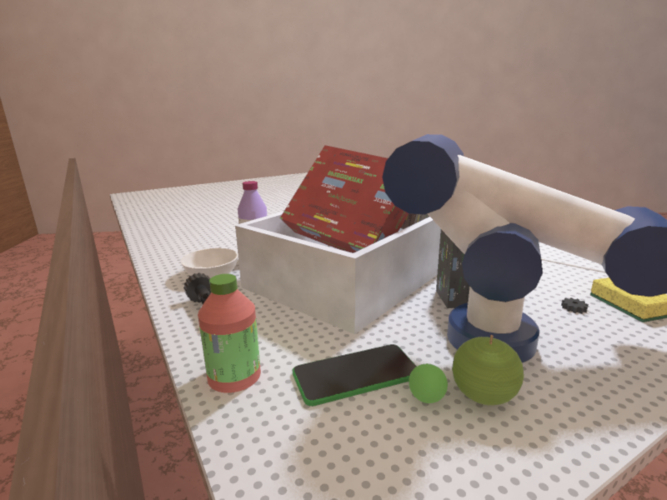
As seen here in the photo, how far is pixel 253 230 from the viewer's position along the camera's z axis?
0.681 meters

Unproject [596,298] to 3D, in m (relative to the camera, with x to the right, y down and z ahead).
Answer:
(0.446, 0.083, 0.689)

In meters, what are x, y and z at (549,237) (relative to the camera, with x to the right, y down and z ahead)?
(0.269, -0.016, 0.506)

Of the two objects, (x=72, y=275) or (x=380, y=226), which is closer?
(x=72, y=275)

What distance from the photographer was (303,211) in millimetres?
725

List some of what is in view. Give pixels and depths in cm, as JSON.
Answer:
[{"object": "ball", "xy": [428, 383], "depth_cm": 43.9}, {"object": "gear", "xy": [574, 305], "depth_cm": 64.8}, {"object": "bolt", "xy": [198, 287], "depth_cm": 67.8}, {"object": "box", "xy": [343, 202], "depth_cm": 69.6}]

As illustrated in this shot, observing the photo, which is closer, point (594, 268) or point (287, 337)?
point (287, 337)

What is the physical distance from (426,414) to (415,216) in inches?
15.58

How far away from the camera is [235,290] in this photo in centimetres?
46.4

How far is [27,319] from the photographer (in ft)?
6.627

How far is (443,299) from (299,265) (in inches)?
9.82

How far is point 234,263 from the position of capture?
77.7 cm

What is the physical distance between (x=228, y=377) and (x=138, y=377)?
1.323 meters

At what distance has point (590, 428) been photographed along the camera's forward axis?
42.1 centimetres

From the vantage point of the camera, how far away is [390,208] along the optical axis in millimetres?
649

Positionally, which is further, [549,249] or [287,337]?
[549,249]

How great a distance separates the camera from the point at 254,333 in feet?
1.580

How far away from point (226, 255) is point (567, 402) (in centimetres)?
63.1
